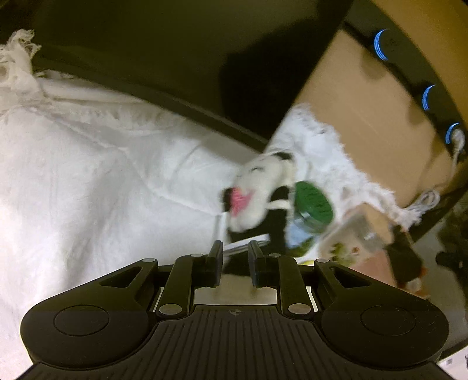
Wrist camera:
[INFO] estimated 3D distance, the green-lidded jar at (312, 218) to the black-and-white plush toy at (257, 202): 6.5 centimeters.
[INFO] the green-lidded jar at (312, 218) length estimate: 8.5 centimeters.
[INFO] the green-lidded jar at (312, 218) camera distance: 22.9 centimeters.
